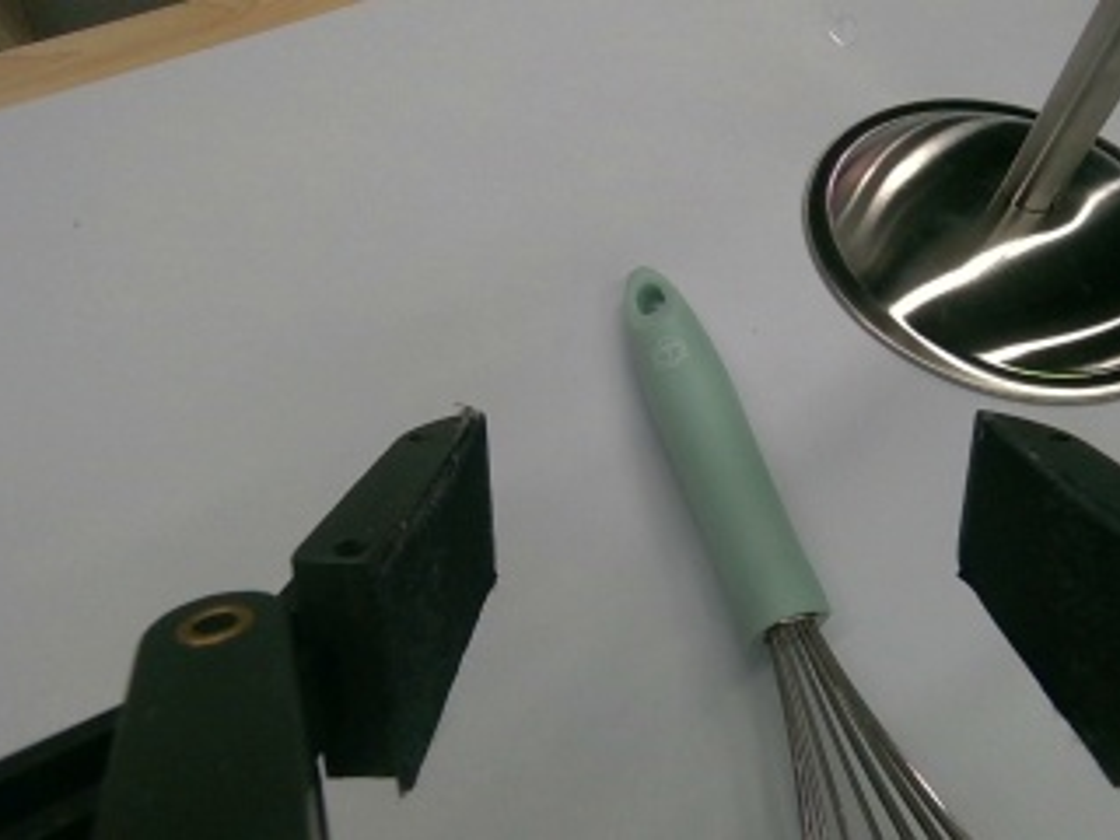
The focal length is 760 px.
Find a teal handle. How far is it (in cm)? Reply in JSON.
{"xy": [757, 554], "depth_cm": 18.2}
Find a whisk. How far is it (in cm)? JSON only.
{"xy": [866, 796], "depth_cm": 17.4}
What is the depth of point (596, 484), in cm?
21.8
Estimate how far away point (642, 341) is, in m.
0.225
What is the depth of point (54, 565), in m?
0.200
